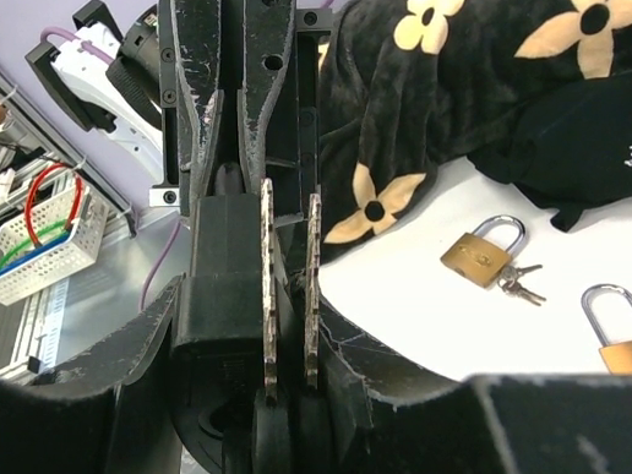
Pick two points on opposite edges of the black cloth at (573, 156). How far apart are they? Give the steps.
True size ~ 14.5 cm
Edge pixels: (545, 98), (598, 206)
Size in pixels = sqrt((598 - 545)**2 + (206 - 98)**2) = 120 px
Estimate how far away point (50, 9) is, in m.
0.73
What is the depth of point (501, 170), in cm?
58.0
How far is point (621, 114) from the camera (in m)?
0.51
